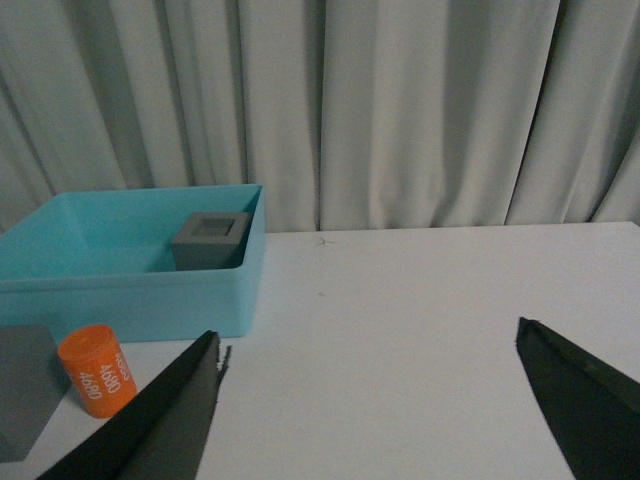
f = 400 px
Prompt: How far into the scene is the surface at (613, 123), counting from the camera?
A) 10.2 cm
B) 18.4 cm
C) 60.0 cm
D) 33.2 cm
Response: C) 60.0 cm

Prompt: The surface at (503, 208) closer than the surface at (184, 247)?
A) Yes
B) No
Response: B) No

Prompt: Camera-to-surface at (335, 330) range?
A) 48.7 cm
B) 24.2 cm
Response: A) 48.7 cm

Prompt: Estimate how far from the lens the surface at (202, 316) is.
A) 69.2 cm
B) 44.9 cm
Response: B) 44.9 cm

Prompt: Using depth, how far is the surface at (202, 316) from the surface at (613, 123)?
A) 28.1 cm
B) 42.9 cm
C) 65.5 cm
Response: C) 65.5 cm

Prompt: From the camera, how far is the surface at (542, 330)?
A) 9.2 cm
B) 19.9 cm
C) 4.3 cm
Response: A) 9.2 cm

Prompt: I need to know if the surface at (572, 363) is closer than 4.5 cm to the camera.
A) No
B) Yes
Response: A) No

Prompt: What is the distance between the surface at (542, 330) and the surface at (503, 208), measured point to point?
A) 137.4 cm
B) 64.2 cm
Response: B) 64.2 cm

